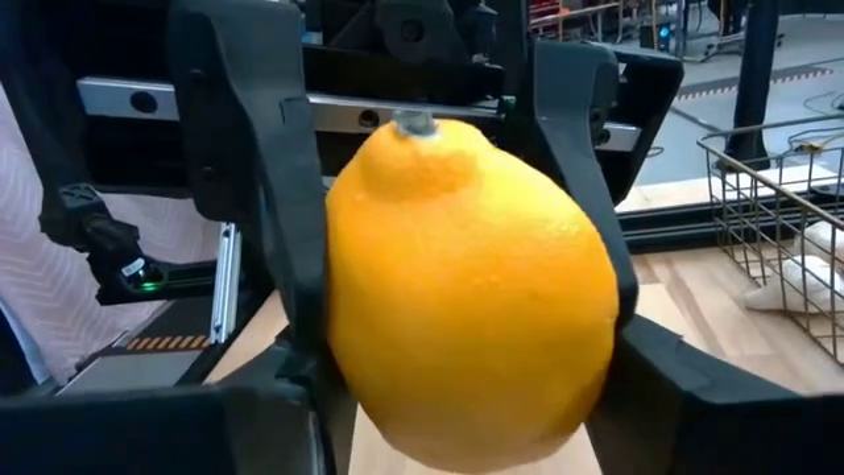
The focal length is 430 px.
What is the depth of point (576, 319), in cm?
6.8
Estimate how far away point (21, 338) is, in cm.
175.7
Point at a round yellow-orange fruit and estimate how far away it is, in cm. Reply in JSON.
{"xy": [472, 294], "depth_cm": 6.4}
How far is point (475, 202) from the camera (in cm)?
6.8
